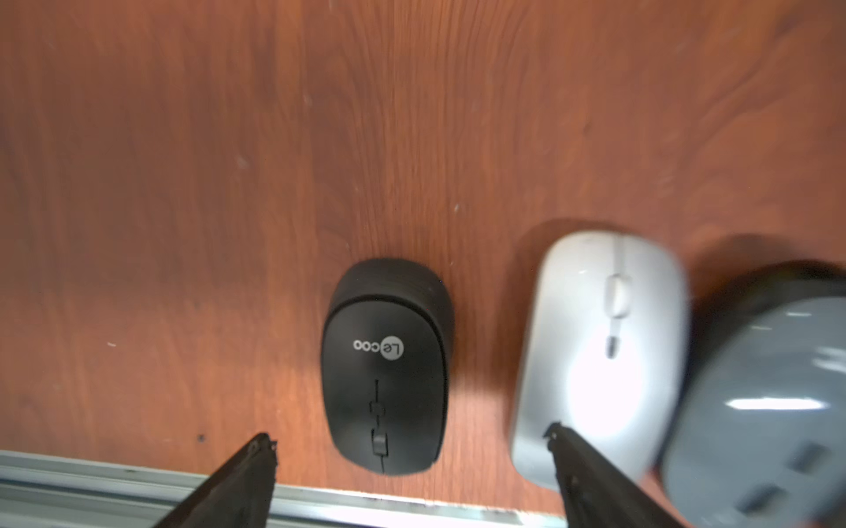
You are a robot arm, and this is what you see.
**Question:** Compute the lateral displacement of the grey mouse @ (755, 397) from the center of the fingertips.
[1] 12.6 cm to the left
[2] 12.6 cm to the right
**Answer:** 2

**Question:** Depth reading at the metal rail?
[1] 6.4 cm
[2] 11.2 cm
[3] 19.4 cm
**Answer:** 3

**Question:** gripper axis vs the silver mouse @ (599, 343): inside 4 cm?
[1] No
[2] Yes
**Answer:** 1

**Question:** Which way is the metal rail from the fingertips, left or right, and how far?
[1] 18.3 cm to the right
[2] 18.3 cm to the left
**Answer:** 2

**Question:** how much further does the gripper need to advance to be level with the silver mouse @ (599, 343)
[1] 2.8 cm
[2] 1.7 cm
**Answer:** 1

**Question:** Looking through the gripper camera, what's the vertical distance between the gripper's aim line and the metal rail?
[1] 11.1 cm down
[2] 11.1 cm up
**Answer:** 1

